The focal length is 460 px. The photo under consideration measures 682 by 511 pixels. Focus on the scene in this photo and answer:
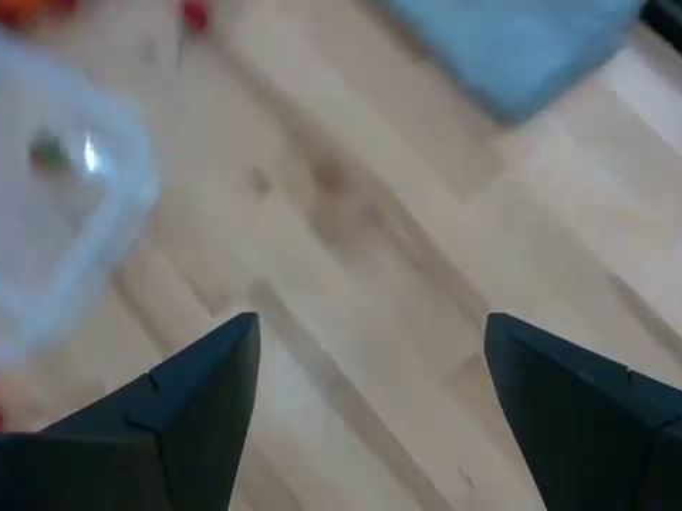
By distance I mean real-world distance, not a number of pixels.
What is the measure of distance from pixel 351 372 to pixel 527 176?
6.93 inches

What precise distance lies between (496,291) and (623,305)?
79 millimetres

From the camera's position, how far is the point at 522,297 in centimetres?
29.9

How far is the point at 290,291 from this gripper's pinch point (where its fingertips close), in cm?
20.8

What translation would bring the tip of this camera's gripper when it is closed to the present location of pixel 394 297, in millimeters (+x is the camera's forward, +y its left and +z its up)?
(197, -24, -9)

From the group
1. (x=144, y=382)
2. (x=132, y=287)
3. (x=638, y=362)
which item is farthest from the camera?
(x=132, y=287)

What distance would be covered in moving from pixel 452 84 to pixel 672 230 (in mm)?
175

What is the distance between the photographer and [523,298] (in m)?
0.299

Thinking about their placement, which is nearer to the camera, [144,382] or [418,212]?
[144,382]

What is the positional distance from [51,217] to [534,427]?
35.4 cm

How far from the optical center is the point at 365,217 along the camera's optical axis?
31.6 cm

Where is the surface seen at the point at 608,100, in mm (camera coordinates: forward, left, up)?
(316, -184, 107)

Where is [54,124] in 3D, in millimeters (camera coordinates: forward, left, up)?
(346, 216, 99)

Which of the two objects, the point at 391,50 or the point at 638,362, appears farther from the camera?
the point at 391,50

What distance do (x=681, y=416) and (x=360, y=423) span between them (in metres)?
0.251

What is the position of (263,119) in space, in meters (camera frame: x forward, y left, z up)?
(0.334, 0.056, 0.098)

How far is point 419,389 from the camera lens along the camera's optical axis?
0.295 meters

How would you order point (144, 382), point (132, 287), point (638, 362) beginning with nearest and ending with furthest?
point (144, 382), point (638, 362), point (132, 287)

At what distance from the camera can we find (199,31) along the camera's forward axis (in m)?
0.350

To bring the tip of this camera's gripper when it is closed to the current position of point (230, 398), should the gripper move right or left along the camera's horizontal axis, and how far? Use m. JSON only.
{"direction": "left", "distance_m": 0.030}

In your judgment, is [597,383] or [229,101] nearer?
[597,383]

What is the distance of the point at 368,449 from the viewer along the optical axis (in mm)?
291

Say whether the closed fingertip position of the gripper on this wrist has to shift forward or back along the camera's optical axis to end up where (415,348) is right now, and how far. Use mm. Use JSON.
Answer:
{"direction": "forward", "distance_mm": 190}

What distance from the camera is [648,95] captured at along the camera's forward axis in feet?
1.032

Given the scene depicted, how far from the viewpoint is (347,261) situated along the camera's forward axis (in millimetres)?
312

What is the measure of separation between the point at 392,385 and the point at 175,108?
0.250 metres

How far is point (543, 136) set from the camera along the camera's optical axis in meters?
0.315
